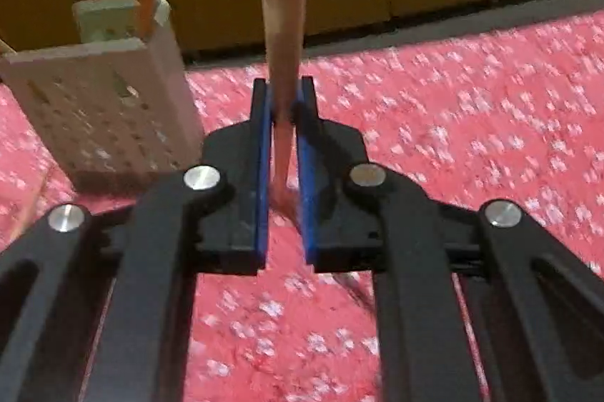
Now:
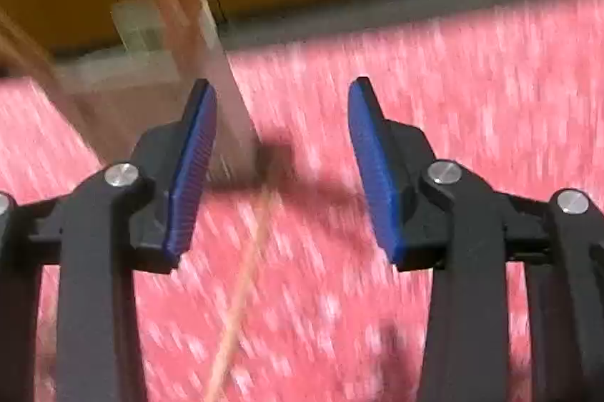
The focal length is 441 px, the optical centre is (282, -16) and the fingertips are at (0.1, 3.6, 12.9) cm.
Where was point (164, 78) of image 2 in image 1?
[115, 62]
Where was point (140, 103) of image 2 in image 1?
[92, 89]
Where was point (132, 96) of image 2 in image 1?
[83, 81]
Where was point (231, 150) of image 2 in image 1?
[179, 145]
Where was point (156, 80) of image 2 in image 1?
[107, 64]
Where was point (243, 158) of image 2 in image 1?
[191, 156]
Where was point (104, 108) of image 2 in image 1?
[56, 94]
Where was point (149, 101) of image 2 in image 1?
[100, 87]
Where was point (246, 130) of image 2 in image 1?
[196, 131]
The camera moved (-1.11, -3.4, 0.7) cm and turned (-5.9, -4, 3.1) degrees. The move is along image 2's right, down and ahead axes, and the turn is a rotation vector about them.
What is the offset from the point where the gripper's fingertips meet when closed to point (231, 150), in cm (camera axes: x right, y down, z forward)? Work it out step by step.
In image 1: (179, 145)
Lens distortion: large, but it has little effect on this depth
Without the rotation = (179, 145) rotated by (5.9, 4, -3.1) degrees = (221, 98)
Disparity in y = 98 − 150 = -52 px
Pixels from centre = 98 − (-16) = 114 px
Depth = (focal length × move down − pixels from centre × move ahead) / disparity = (441 × (-3.4) − 114 × 0.7) / (-52) = (-1499.4 − 79.8) / (-52) = -1579.2 / (-52) = 30.4 cm
Right of the camera ≈ -3.8 cm
Down from the camera ≈ 12.1 cm
From the fingertips = (right, down, depth) − fingertips = (-3.8, 12.1, 30.4) − (0.1, 3.6, 12.9) = (-3.9, 8.5, 17.5) cm
Between the fingers? no
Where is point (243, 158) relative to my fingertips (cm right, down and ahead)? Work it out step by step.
In image 1: (191, 156)
Lens distortion: large, but it has little effect on this depth
Without the rotation = (191, 156) rotated by (5.9, 4, -3.1) degrees = (233, 108)
Disparity in y = 108 − 158 = -50 px
Pixels from centre = 108 − (-16) = 124 px
Depth = (focal length × move down − pixels from centre × move ahead) / disparity = (441 × (-3.4) − 124 × 0.7) / (-50) = (-1499.4 − 86.8) / (-50) = -1586.2 / (-50) = 31.7 cm
Right of the camera ≈ -3.0 cm
Down from the camera ≈ 13.4 cm
From the fingertips = (right, down, depth) − fingertips = (-3.0, 13.4, 31.7) − (0.1, 3.6, 12.9) = (-3.1, 9.8, 18.8) cm
Between the fingers? no
